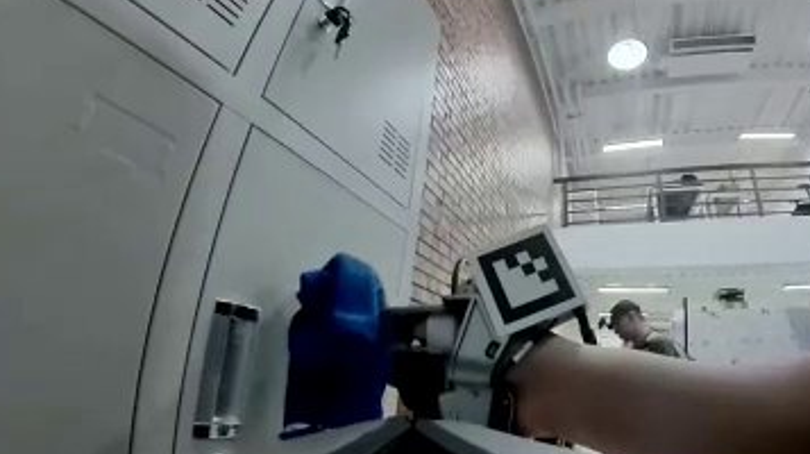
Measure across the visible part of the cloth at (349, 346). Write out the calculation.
Actual size ~ 7.9 cm
Edge pixels: (288, 343), (390, 349)
Apparent size = sqrt((390 - 288)**2 + (349 - 343)**2) = 102 px
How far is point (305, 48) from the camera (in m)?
0.316
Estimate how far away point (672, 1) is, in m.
3.138
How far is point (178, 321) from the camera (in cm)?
20.6
